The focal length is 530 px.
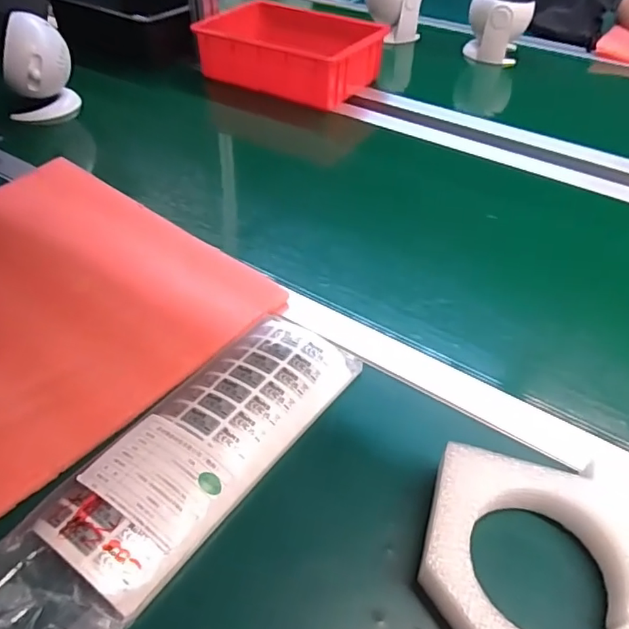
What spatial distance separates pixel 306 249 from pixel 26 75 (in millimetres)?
543

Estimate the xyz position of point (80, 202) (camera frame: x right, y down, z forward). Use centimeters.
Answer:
(-27.4, -13.0, 62.8)

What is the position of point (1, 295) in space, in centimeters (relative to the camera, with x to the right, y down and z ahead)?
(-29.7, -1.8, 50.3)

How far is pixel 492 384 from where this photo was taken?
487 millimetres

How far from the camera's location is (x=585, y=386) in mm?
483

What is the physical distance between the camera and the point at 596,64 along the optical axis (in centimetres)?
111.2

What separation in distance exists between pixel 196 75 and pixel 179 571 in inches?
35.39

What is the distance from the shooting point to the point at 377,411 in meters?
0.450

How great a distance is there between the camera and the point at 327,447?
0.425 metres

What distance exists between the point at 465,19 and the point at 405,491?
105.4 centimetres

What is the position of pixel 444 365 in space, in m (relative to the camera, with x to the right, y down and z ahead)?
(0.122, 0.048, 0.498)

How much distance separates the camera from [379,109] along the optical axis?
95.4 cm

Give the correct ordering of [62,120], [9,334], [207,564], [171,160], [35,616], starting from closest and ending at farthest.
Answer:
[35,616] < [207,564] < [9,334] < [62,120] < [171,160]

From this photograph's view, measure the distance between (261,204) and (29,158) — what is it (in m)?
0.398

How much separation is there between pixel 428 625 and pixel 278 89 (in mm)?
841

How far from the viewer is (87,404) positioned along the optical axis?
1.504ft

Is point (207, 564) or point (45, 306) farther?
point (45, 306)

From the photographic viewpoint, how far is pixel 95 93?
936 millimetres

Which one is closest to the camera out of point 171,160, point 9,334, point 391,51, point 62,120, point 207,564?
point 207,564

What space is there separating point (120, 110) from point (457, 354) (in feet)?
2.530

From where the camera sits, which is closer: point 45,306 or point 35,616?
point 35,616

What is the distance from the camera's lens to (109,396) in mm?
470

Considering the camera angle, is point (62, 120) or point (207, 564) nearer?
point (207, 564)
